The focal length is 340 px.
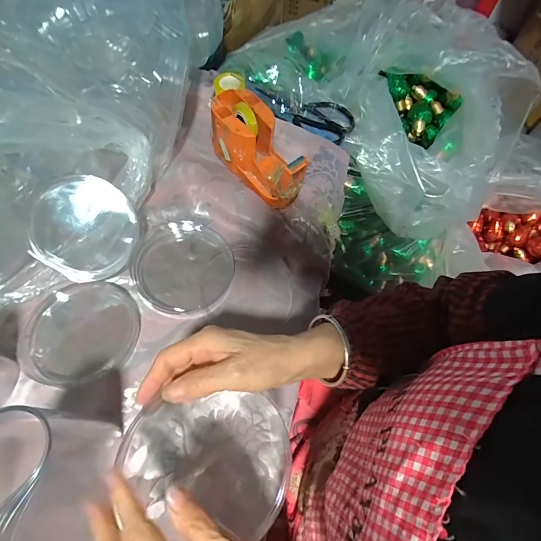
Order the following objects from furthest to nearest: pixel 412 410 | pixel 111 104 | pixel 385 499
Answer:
1. pixel 111 104
2. pixel 412 410
3. pixel 385 499

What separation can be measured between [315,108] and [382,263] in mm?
384

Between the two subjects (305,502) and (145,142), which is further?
(145,142)

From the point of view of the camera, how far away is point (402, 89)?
2.542 ft

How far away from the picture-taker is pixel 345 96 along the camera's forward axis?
611 mm

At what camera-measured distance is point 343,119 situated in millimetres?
594

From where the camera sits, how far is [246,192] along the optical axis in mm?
493

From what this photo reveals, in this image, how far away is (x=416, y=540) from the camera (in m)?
0.18

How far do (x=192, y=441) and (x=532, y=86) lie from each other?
3.158ft

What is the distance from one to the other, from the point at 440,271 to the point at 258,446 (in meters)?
0.75

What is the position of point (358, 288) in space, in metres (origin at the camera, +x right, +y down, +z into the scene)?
(0.233, 0.047, 0.882)

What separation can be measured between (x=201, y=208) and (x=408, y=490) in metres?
0.41

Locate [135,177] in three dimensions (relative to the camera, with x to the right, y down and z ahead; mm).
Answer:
(-181, -124, 455)

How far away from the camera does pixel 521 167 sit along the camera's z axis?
1.03 meters

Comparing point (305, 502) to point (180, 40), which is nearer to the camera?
point (305, 502)

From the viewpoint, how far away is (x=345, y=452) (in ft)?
1.04

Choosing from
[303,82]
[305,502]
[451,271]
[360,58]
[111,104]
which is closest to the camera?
[305,502]

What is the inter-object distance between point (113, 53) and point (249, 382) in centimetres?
46.9

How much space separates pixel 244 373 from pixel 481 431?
0.15 metres

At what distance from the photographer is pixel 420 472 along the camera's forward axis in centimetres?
20.7

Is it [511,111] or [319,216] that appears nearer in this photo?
[319,216]

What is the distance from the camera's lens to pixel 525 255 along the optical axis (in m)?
1.01

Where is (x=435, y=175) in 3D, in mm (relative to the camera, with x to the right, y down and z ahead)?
(303, -174, 612)
